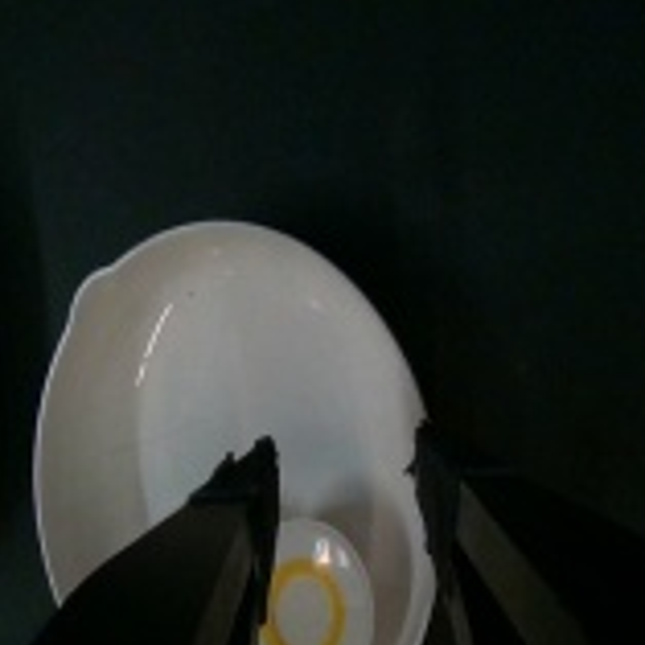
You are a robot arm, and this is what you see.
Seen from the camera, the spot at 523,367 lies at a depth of 18 cm.
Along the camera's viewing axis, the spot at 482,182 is 18 cm out.
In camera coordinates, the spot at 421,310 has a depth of 19 cm.
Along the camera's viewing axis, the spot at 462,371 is 19 cm out.
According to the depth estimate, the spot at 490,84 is 18 cm from the camera.
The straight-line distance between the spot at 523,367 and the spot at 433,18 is 8 cm.
